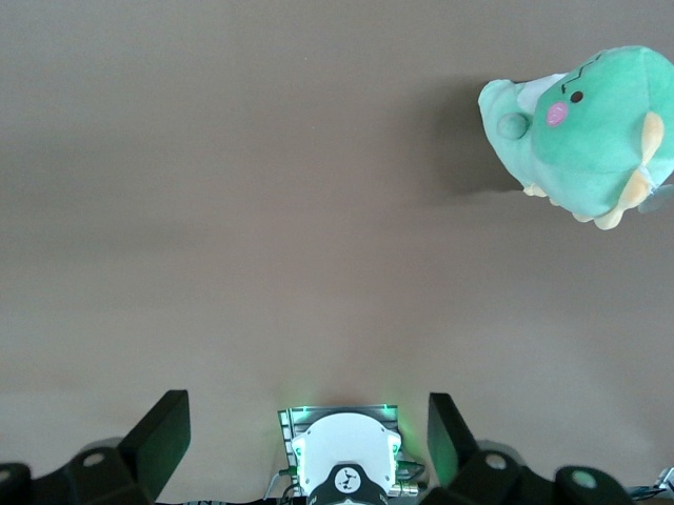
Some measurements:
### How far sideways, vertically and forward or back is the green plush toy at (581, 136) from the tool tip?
186 millimeters right, 129 millimeters up and 140 millimeters forward

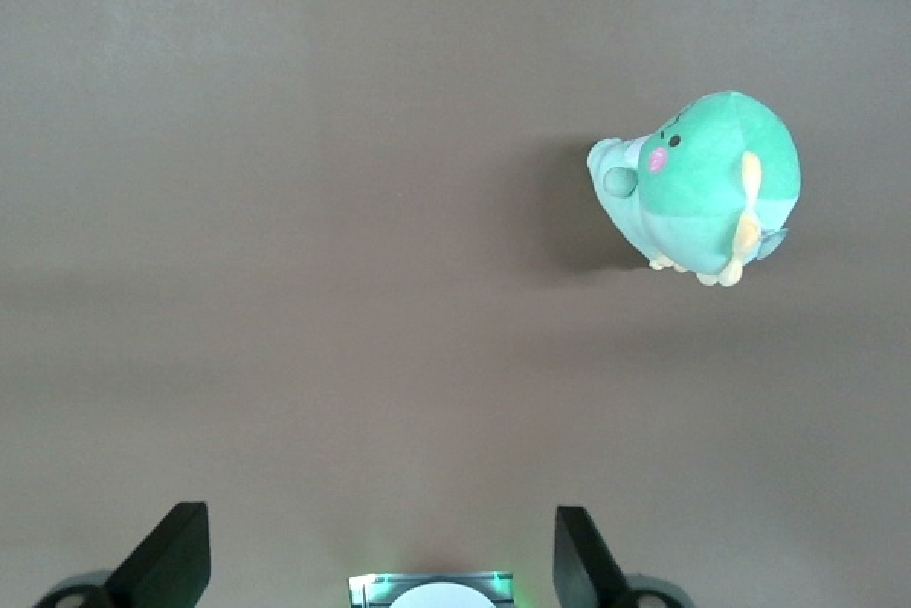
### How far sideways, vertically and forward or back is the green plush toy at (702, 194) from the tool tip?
196 millimeters right, 106 millimeters up and 238 millimeters forward

